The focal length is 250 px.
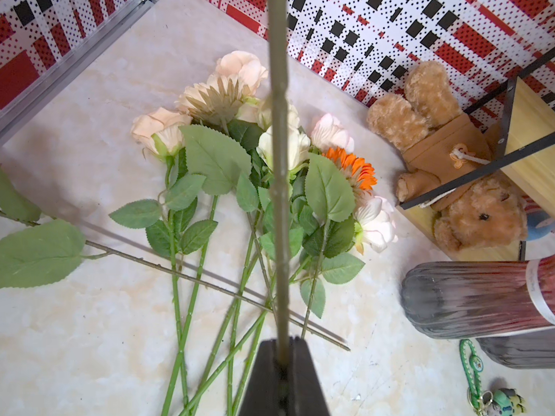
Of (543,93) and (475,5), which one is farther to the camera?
(543,93)

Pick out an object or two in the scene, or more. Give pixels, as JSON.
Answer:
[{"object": "teddy bear", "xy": [456, 173]}]

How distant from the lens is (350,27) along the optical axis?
1.487 feet

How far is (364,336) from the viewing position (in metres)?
0.354

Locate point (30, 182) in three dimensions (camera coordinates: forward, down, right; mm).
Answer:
(280, -25, -267)

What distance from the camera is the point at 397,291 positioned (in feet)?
1.306

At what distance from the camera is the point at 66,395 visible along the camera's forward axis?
23.7cm

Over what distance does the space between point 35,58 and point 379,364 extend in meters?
0.607

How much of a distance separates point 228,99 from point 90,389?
1.068ft

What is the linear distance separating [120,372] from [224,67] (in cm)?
38.1

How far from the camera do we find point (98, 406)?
241mm

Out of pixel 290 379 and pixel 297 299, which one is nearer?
pixel 290 379

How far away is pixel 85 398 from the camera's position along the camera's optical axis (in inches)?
9.47

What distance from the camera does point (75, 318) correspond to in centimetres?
25.7

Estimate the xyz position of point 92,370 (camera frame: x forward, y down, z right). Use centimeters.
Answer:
(24.8, 14.7, -17.9)

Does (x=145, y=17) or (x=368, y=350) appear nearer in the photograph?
(x=368, y=350)

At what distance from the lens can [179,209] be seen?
30.3 cm

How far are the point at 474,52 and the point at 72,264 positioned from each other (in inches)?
24.78
